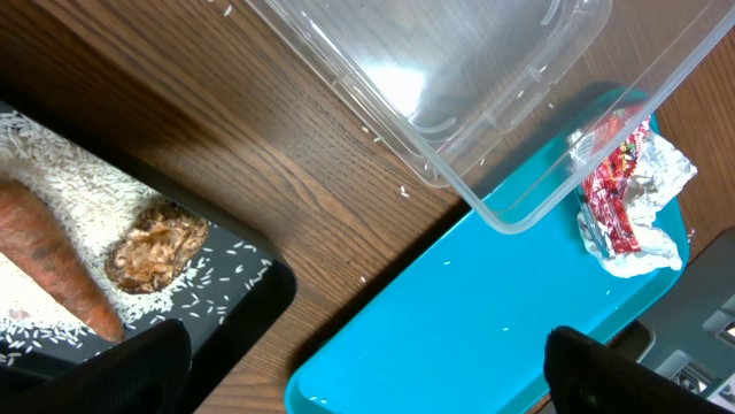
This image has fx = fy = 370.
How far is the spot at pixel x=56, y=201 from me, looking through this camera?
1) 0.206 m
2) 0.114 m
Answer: 1)
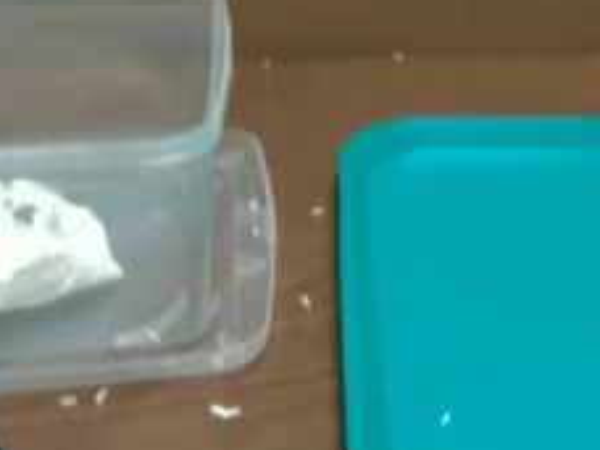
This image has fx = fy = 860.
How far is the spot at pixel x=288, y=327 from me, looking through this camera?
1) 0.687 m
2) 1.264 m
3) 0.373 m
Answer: 3)
